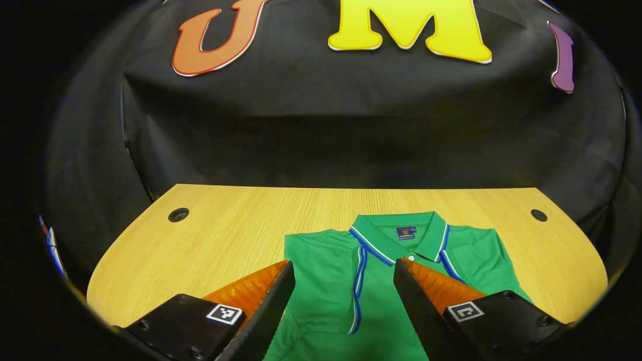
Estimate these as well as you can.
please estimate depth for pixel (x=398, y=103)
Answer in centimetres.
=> 26.8 centimetres
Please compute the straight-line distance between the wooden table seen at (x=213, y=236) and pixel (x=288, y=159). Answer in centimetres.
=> 22.7 centimetres
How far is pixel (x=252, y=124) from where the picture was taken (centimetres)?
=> 33.8 centimetres
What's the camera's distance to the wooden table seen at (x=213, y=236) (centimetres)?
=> 29.9 centimetres
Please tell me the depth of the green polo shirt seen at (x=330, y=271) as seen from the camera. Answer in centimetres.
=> 21.4 centimetres
